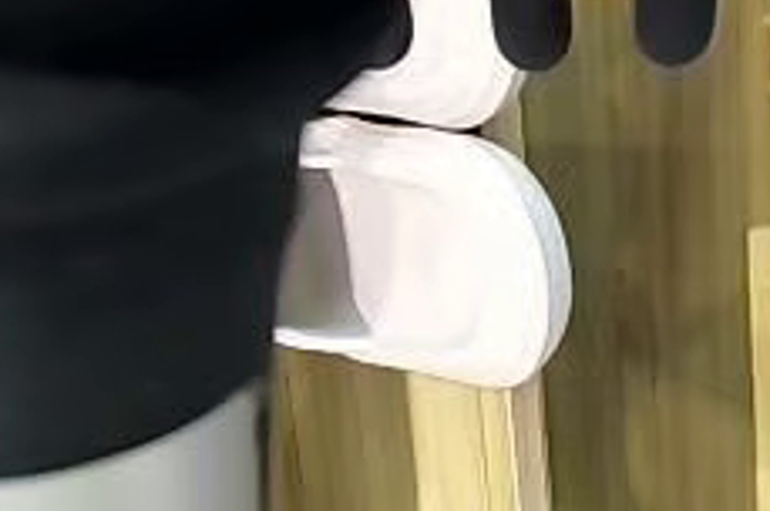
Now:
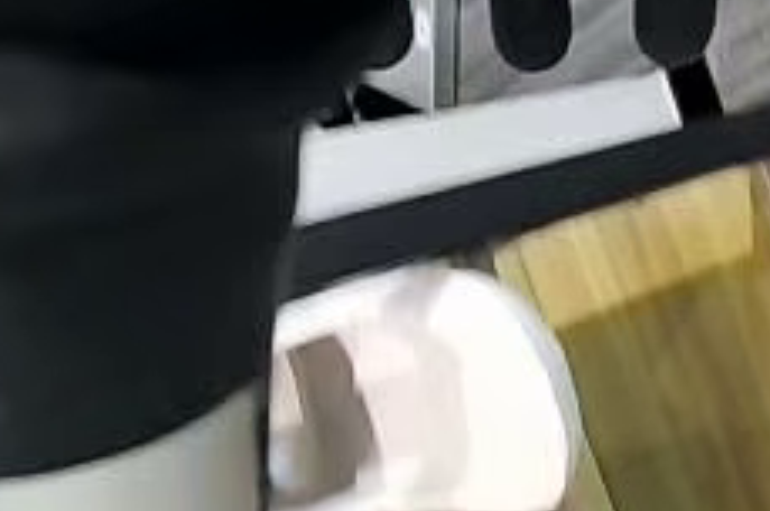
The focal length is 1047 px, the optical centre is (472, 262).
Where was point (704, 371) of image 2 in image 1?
[663, 84]
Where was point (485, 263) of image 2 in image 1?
out of view
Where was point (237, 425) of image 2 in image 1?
on the gripper
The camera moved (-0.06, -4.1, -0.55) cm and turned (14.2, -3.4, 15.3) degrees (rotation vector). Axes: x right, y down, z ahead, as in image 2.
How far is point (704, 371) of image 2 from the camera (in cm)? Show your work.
In image 1: (663, 84)
Lens distortion: small
With the camera's turn undone = (663, 84) rotated by (-14.2, 3.4, -15.3) degrees = (704, 290)
Shift in y = 290 − 371 = -81 px
Pixels from centre = 290 − 262 = 28 px
Depth = (focal length × move down − pixels from centre × move ahead) ÷ shift = (1047 × (-4.1) − 28 × (-0.55)) ÷ (-81) = (-4292.7 − (-15.4)) ÷ (-81) = -4277.3 ÷ (-81) = 52.8 cm
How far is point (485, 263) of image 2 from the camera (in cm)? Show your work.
In image 1: out of view, so can't triangulate
Depth ≈ 38.6 cm
